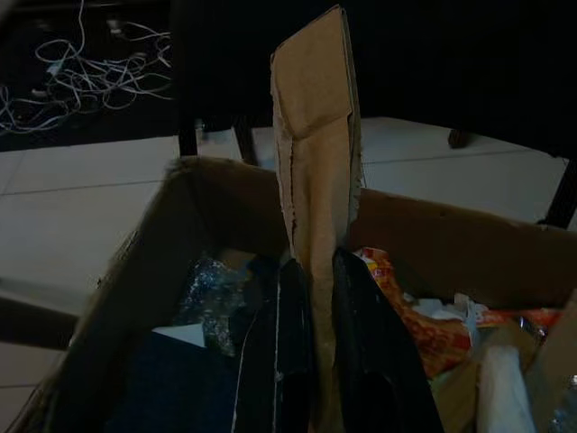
When you look at this picture and think about how far things are from the camera, which would you say is nearer, the orange wrapper at pixel column 411, row 316 or the upright cardboard strip at pixel column 316, row 135?

The upright cardboard strip

Estimate the distance that separates the orange wrapper at pixel column 411, row 316 and pixel column 205, row 183.

~242 millimeters

Estimate the camera's range to pixel column 202, row 27.

~379 millimeters

Pixel column 335, row 152 from pixel column 177, row 93, distance?

~358 millimeters

Estimate the real-world distance between the upright cardboard strip at pixel column 316, row 135 and pixel column 349, row 200.

~28 millimeters

